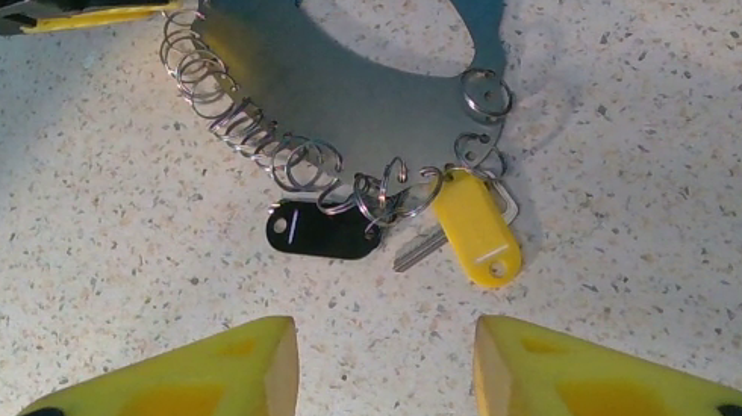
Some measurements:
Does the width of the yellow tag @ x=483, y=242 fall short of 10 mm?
no

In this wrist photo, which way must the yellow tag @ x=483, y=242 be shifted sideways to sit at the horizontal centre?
left

